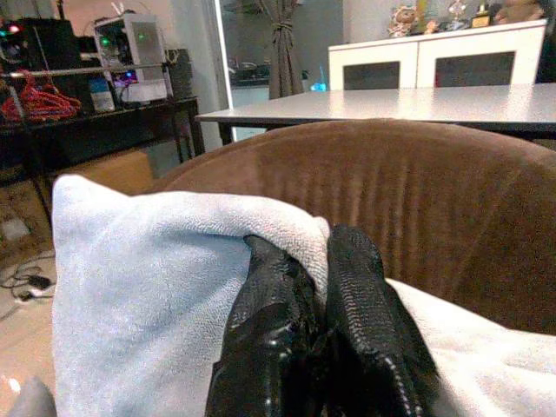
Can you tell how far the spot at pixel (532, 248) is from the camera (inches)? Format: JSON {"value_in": 17.1}
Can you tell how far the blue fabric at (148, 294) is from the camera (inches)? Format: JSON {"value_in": 4.3}
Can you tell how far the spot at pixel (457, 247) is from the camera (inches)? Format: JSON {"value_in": 20.5}
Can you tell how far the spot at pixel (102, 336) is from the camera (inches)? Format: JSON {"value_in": 4.6}
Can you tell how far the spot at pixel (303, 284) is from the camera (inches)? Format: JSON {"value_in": 2.8}
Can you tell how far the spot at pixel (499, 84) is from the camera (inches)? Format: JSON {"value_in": 43.9}
